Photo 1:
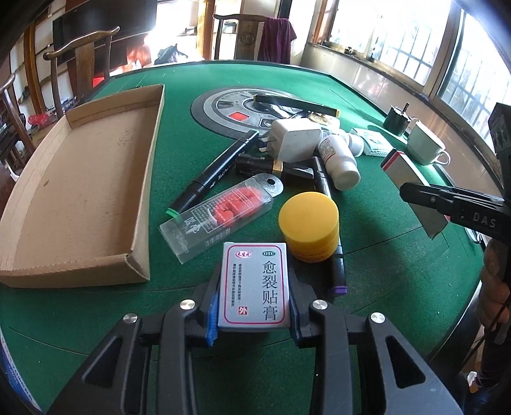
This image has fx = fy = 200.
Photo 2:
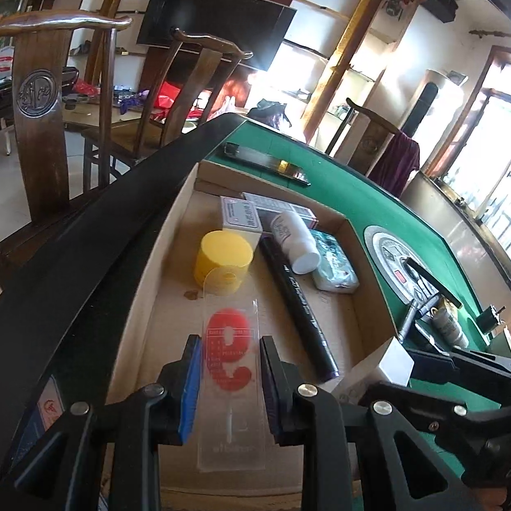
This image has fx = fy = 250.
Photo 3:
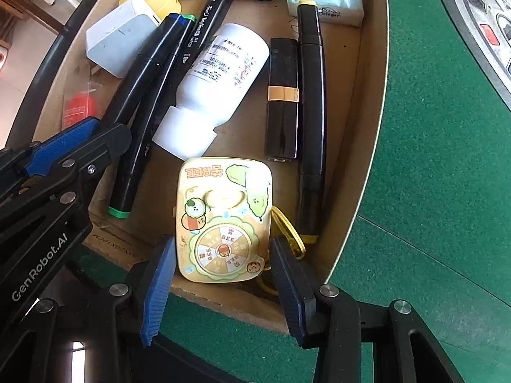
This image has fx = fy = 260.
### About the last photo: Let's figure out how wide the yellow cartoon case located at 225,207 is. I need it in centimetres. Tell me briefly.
Close to 4.4 centimeters.

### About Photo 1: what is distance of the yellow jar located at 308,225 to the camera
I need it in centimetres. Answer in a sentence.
The yellow jar located at 308,225 sits about 11.9 centimeters away.

